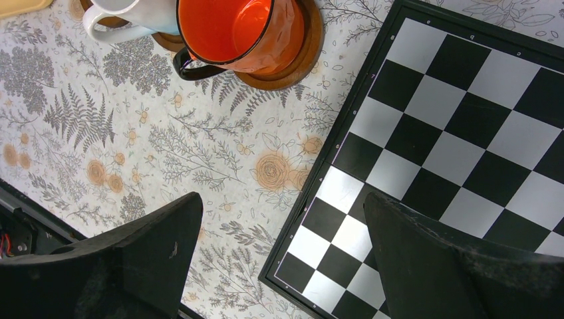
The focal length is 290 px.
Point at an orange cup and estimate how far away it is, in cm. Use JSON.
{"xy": [241, 34], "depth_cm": 30.1}
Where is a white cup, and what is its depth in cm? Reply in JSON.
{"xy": [151, 14], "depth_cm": 26.5}
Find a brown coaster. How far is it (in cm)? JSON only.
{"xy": [279, 81], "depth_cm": 29.9}
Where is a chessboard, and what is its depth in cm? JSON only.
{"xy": [445, 139], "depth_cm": 24.2}
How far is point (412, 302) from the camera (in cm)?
9.4
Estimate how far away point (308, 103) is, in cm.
30.2
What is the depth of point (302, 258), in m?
0.305
